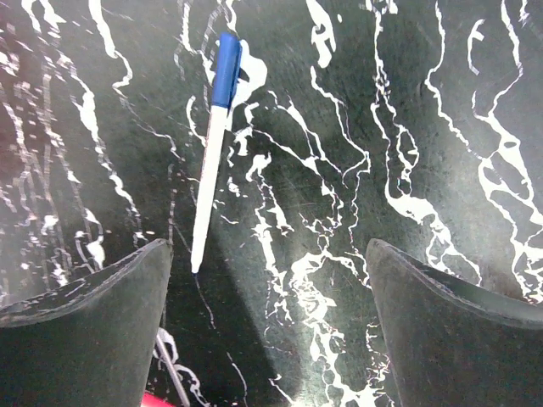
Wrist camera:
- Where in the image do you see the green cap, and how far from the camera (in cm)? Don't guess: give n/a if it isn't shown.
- n/a
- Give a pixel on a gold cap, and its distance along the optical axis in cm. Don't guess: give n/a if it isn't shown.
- n/a
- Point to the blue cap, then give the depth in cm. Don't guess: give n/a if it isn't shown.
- column 226, row 72, 21.3 cm
